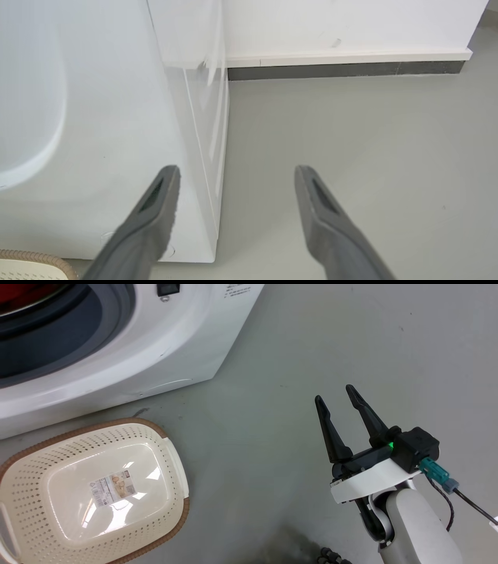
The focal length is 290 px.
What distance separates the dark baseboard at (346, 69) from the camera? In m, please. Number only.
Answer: 0.890
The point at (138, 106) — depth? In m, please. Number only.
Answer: 0.242
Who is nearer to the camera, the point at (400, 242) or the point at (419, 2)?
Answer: point at (400, 242)
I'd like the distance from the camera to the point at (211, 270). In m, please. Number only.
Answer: 0.496
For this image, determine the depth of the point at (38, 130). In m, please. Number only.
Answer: 0.287
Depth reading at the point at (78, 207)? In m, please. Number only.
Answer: 0.354
